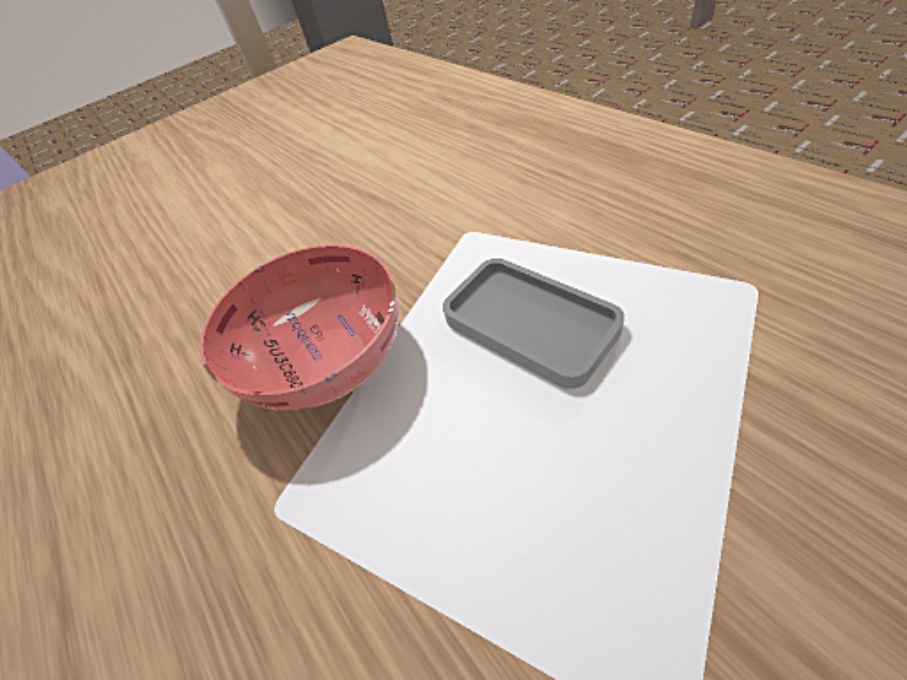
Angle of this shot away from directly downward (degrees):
40
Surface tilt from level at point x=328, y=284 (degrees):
55
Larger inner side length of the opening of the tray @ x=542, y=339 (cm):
13
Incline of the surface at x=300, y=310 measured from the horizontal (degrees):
41
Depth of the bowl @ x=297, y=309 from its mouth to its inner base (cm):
7
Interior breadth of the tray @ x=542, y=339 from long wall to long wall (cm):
7
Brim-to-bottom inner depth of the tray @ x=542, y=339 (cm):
1
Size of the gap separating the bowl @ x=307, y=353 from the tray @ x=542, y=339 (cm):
4
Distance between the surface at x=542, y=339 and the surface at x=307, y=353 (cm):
22
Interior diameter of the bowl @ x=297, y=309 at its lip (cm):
16
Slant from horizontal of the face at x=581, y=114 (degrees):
0
